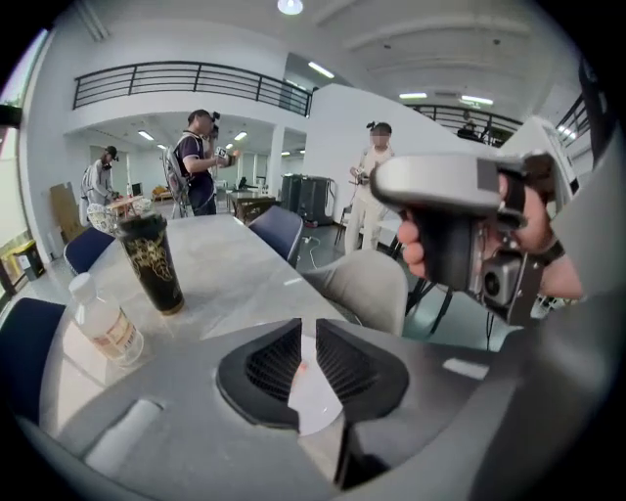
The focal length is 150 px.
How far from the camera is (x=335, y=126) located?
2.797m

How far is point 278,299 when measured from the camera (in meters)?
0.313

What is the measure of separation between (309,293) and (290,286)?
5.3cm

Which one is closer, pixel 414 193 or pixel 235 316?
pixel 414 193

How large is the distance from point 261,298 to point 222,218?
658 millimetres

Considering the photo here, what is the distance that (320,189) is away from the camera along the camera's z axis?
2895 mm

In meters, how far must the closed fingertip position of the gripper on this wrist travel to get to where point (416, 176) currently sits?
0.197

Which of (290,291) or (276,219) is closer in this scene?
(290,291)

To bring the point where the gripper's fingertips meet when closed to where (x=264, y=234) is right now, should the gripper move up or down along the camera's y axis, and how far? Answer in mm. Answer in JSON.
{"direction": "up", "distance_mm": 133}

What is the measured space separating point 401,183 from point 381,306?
407 millimetres

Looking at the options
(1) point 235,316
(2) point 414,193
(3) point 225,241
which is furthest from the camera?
(3) point 225,241

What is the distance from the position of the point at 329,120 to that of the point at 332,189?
177.8cm

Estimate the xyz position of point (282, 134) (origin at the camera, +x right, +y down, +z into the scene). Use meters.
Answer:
(-0.748, -2.997, 3.267)

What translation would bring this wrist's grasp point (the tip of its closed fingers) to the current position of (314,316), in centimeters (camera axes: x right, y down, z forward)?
(0.0, 8.7, 17.9)

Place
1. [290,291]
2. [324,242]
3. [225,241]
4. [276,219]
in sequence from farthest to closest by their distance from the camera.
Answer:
[324,242] > [276,219] > [225,241] > [290,291]

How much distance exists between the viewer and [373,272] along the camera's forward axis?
0.492 metres

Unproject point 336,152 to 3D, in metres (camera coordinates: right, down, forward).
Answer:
(0.590, -2.186, 2.961)

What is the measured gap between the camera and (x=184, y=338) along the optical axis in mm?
187

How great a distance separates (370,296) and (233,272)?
442 millimetres

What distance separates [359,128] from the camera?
2418mm

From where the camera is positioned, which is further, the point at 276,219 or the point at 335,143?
the point at 335,143

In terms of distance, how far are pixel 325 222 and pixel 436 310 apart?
264.6 cm

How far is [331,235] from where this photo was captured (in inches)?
113.65

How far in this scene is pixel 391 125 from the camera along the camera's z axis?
6.447 ft

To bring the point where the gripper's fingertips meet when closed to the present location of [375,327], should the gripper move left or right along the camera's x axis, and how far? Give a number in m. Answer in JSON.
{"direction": "right", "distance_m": 0.204}

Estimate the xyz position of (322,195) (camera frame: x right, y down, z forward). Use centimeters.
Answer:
(24.0, -112.6, 298.2)

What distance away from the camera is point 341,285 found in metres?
0.579
